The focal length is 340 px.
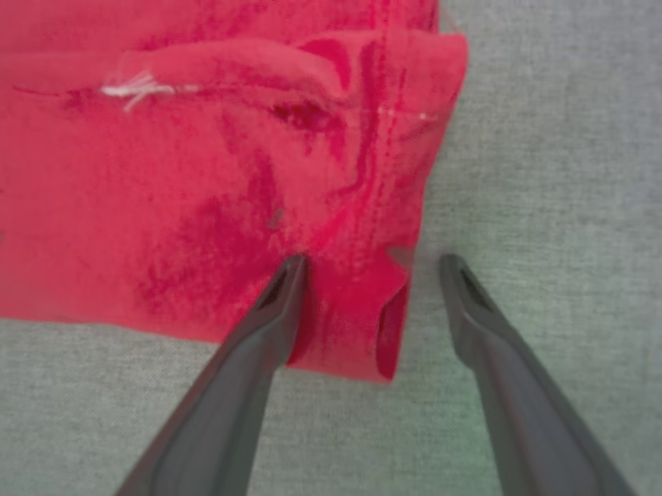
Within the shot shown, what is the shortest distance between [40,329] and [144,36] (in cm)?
9.5

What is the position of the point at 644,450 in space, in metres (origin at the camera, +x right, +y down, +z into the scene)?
(0.095, 0.062, 0.089)

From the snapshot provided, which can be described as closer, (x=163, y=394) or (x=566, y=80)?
(x=566, y=80)

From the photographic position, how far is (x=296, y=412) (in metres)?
0.102

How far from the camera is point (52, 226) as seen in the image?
106 millimetres

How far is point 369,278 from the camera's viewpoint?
9.3 centimetres

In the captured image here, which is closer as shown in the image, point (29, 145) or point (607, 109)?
point (607, 109)

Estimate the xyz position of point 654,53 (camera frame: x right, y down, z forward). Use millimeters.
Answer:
(93, -56, 83)

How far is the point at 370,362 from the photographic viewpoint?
96mm

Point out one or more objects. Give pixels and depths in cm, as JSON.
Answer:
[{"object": "garment", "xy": [169, 186], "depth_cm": 10.2}]

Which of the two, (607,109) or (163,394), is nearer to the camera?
(607,109)

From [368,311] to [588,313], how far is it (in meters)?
0.063

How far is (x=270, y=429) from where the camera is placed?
0.340 ft

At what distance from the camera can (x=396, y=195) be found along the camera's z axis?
0.089m

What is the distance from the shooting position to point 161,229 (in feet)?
0.337

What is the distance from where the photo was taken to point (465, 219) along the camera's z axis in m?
0.091

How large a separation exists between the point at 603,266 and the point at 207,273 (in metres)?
0.114

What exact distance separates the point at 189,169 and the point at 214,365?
0.189 ft
